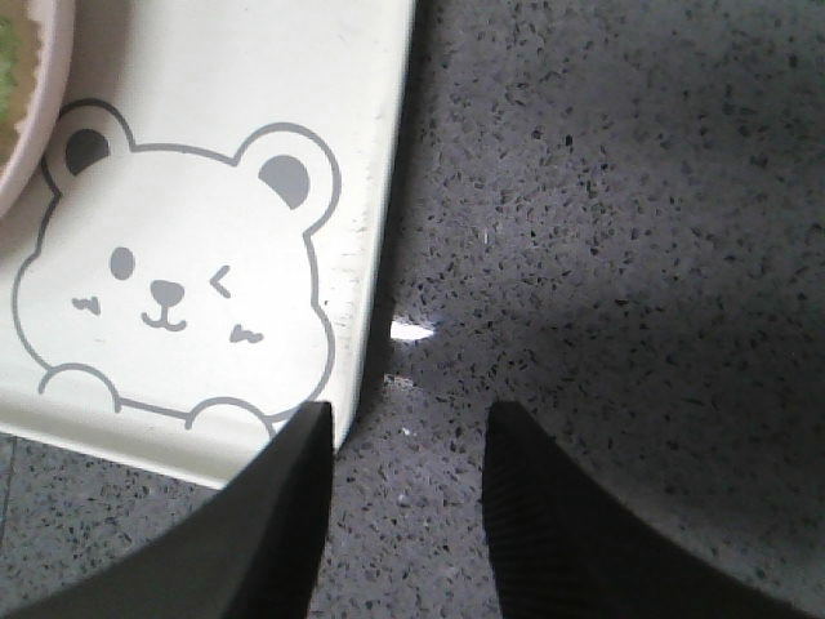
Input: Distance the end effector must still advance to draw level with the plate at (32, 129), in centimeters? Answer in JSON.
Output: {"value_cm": 8.6}
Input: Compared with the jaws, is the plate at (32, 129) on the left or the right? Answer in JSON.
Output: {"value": "left"}
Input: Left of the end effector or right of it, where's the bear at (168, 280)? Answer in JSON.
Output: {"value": "left"}
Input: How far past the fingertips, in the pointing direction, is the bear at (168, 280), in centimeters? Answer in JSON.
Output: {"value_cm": 9.1}
